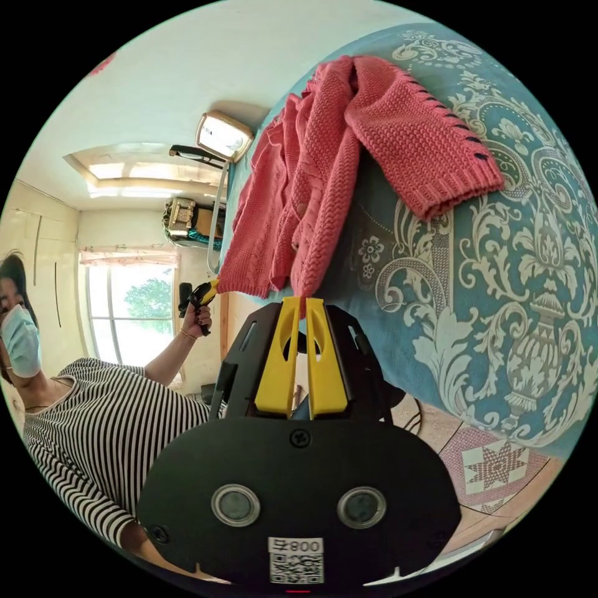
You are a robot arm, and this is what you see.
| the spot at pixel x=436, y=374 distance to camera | 12.0 cm |
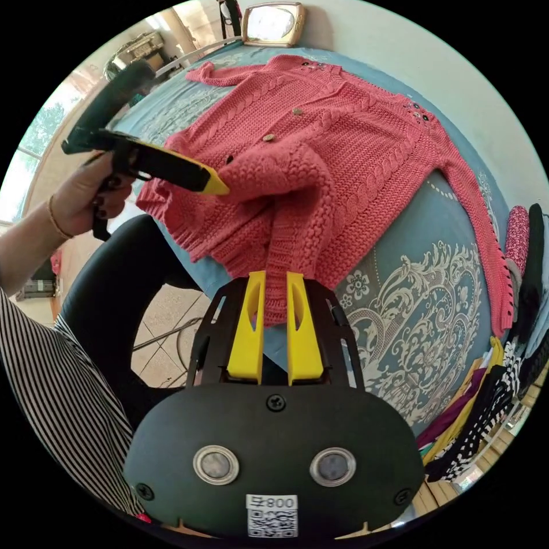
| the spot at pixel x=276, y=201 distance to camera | 16.5 cm |
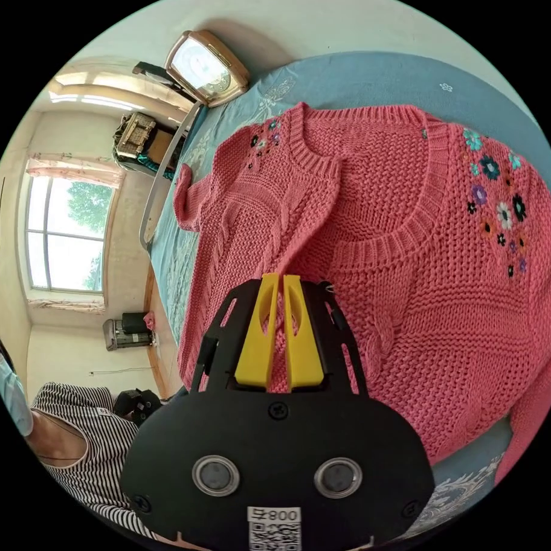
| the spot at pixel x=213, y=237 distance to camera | 26.5 cm |
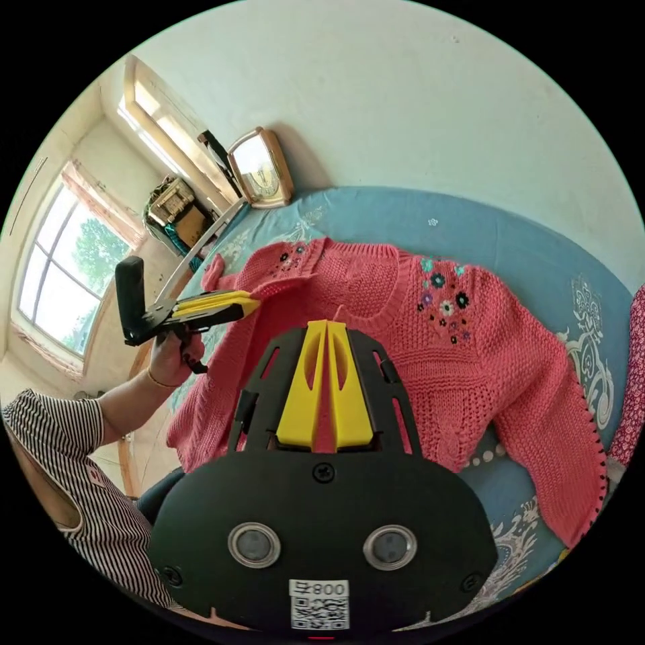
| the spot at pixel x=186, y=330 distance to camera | 18.7 cm |
